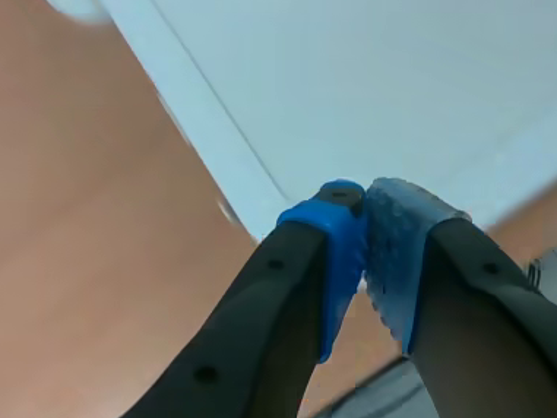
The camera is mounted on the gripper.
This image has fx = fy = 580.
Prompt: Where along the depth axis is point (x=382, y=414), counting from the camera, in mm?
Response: Roughly 1126 millimeters.

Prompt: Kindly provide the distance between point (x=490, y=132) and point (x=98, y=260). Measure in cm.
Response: Roughly 39.7 centimeters.

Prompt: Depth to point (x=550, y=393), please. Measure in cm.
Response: Roughly 6.7 centimeters.

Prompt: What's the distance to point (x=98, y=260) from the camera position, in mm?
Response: Roughly 526 millimeters.

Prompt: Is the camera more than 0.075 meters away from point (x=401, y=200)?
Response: Yes.

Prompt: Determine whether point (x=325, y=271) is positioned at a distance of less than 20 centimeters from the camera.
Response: Yes.

